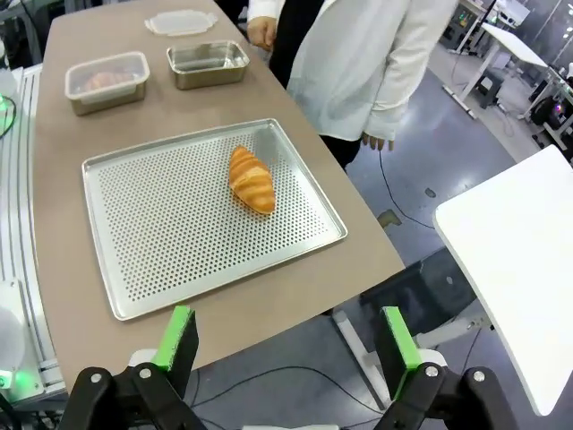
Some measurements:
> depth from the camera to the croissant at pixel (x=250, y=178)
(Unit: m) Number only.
0.535
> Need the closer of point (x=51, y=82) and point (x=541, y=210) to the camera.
point (x=51, y=82)
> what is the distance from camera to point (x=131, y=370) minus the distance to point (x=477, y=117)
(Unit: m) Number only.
-2.779
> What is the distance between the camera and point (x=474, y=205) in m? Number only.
0.728
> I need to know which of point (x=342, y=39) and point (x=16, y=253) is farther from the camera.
point (x=342, y=39)
